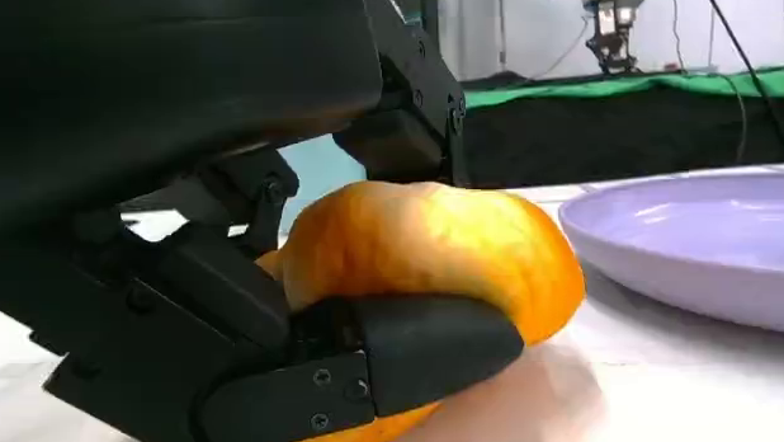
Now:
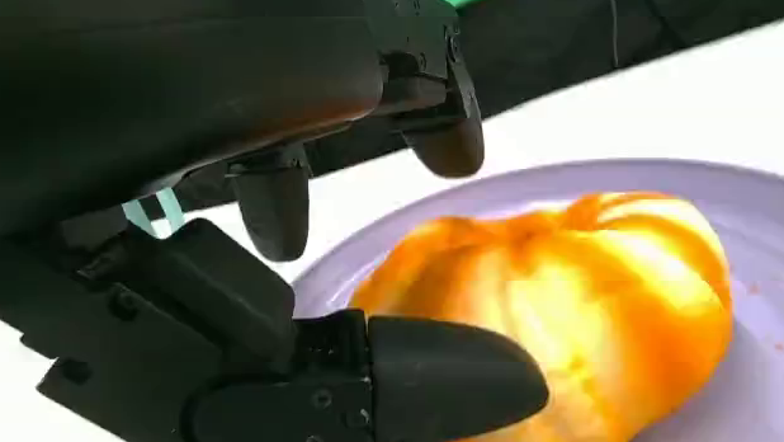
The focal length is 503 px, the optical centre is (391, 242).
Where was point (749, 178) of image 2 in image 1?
out of view
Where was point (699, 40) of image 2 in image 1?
out of view
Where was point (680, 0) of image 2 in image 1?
out of view
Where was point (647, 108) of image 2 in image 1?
out of view
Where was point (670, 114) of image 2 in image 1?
out of view
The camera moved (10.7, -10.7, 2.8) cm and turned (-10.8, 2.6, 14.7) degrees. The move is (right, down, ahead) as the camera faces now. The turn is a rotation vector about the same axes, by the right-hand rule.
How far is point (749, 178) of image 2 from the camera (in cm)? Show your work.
In image 1: out of view, so can't triangulate
Depth: about 17.6 cm
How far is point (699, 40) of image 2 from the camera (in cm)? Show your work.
In image 1: out of view, so can't triangulate
Depth: about 65.3 cm
